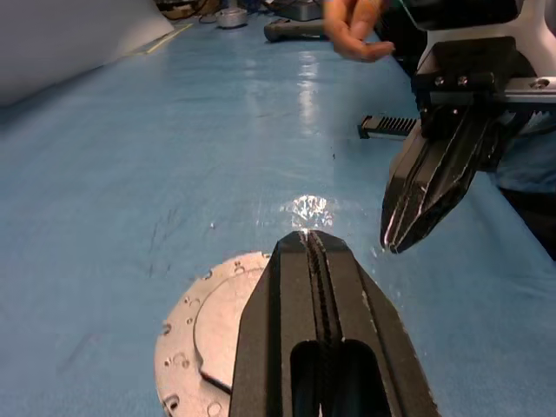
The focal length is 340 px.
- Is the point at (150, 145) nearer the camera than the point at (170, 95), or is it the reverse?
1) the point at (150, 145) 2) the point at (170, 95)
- 1)
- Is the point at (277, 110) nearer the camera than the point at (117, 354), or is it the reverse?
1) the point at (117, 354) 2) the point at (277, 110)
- 1)
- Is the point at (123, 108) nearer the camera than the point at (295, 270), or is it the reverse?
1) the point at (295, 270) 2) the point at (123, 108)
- 1)
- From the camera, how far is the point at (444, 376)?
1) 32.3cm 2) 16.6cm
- 2)
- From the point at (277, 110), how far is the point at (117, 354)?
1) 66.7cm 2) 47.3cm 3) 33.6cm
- 3)
